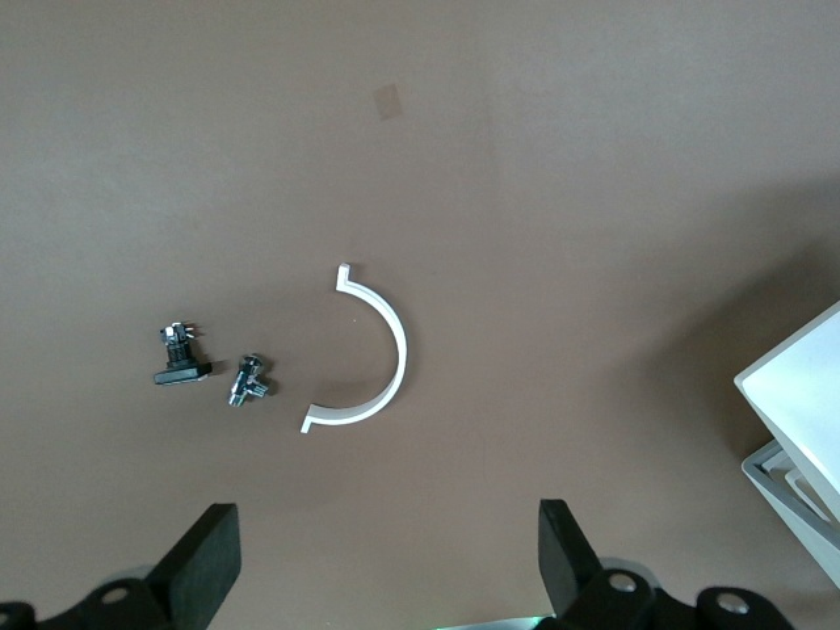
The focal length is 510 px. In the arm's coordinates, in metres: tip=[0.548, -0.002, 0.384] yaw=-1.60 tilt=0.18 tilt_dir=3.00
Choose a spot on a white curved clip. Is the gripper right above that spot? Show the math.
White curved clip: pixel (319, 414)
Spot straight below the gripper: (421, 281)
Error right in the image: about -0.118 m
Error up in the image: about -0.147 m
Image right, in the arm's axes = (cos(yaw), sin(yaw)) = (cos(-1.60), sin(-1.60)) = (-0.029, -1.000)
Image up, in the arm's axes = (-sin(yaw), cos(yaw)) = (1.000, -0.029)
Move = error right * image right + error up * image up = -0.118 * (-0.029, -1.000) + (-0.147) * (1.000, -0.029) = (-0.144, 0.122) m
Goal = tip + move = (0.548, -0.002) + (-0.144, 0.122) = (0.404, 0.120) m
Length of the move = sqrt((-0.144)^2 + 0.122^2) = 0.189 m
Lined up (within 0.02 m)? 0.189 >= 0.02, so no
